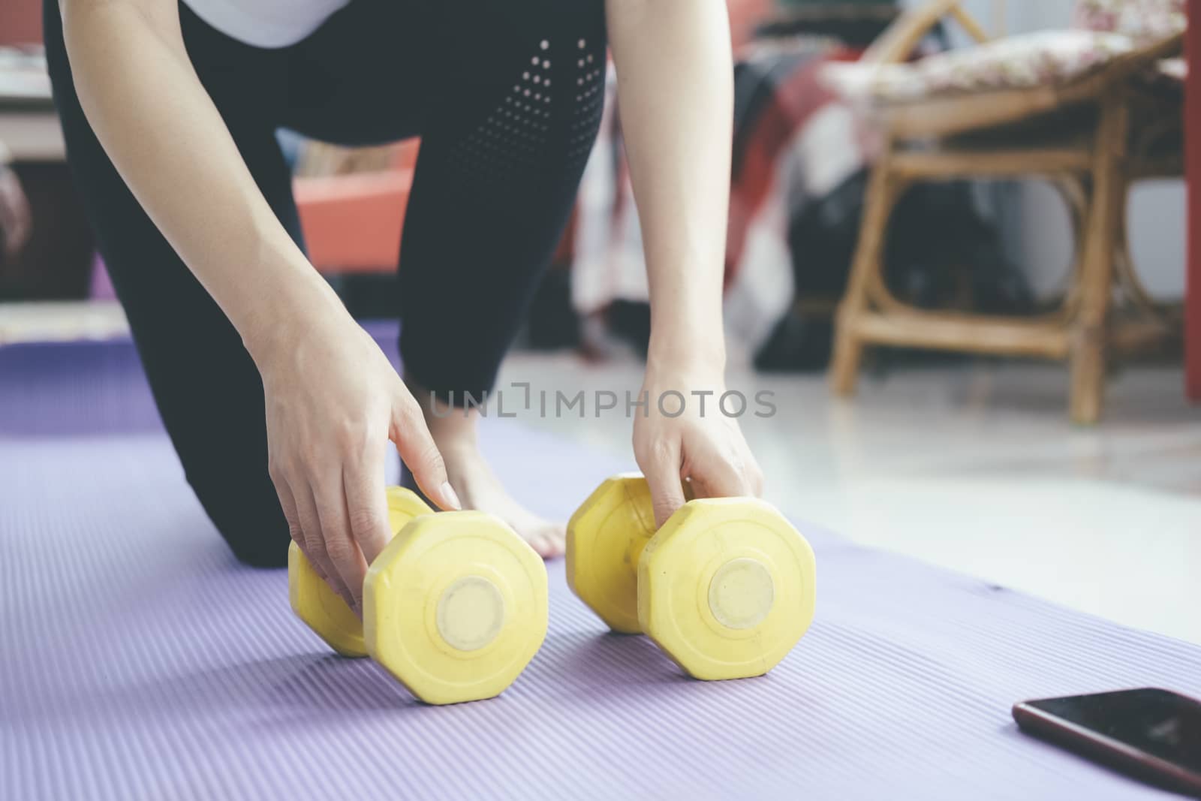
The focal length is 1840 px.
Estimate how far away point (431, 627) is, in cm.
94.6
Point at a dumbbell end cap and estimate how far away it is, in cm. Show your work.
Location: (726, 588)
Edge pixels: (696, 676), (756, 501)
Apparent span = sqrt((756 - 696)^2 + (676 - 501)^2) = 185 px
Real span ≈ 10.0 cm
Depth = focal length * real span / apparent span = 1840 * 10.0 / 185 = 99.5 cm
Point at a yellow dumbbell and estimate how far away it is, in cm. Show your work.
Location: (437, 604)
Edge pixels: (288, 592), (546, 612)
Apparent span = sqrt((546 - 288)^2 + (612 - 592)^2) = 259 px
Real span ≈ 13.4 cm
Depth = focal length * real span / apparent span = 1840 * 13.4 / 259 = 95.2 cm
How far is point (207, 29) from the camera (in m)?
1.192
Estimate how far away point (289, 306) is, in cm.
93.3
